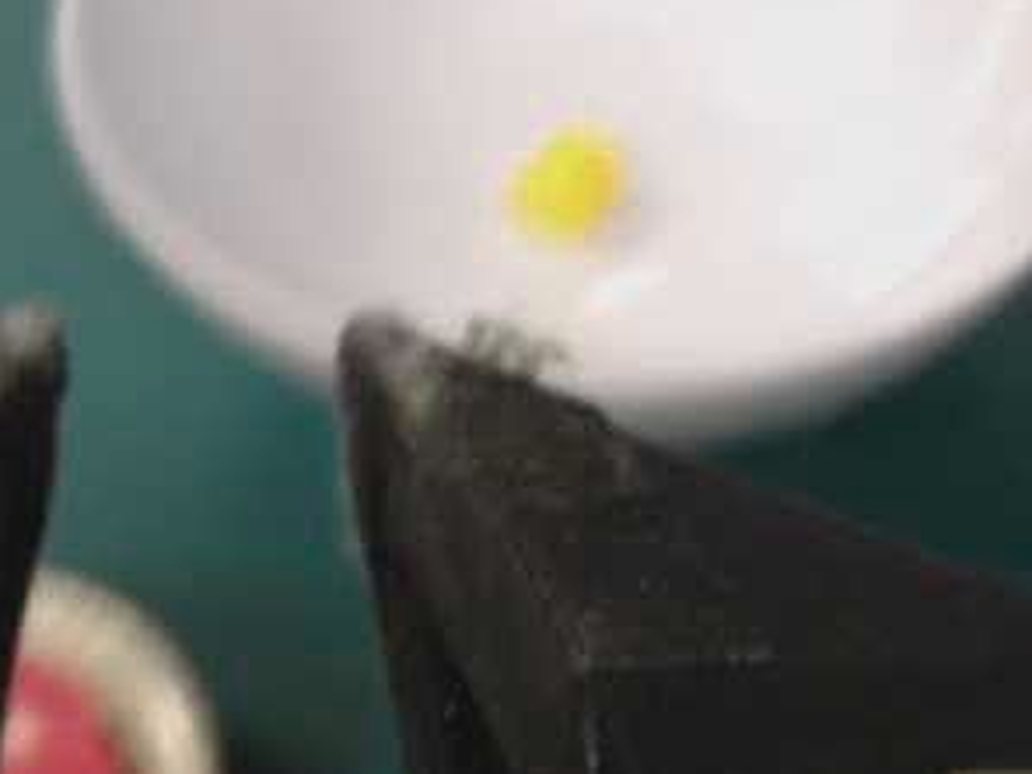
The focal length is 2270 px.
**Question:** Give a pixel on a bowl, and its distance along the optical axis in metres.
**Answer:** 285,19, 0.373 m

